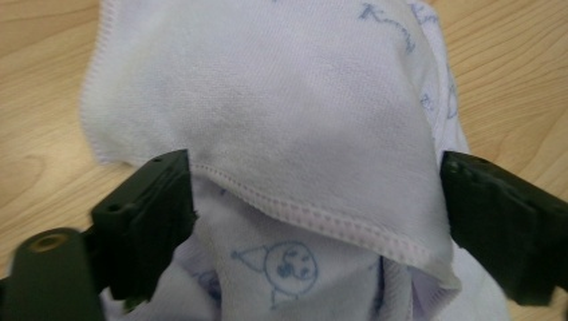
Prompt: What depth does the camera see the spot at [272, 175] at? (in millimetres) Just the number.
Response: 79

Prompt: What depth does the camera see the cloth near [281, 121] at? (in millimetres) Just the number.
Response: 79

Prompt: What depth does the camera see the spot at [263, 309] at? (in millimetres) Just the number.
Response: 96

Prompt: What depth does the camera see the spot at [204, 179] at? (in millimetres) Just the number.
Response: 98

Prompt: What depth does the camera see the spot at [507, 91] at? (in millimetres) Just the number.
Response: 178

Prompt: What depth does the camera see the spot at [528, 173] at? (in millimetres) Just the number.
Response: 182

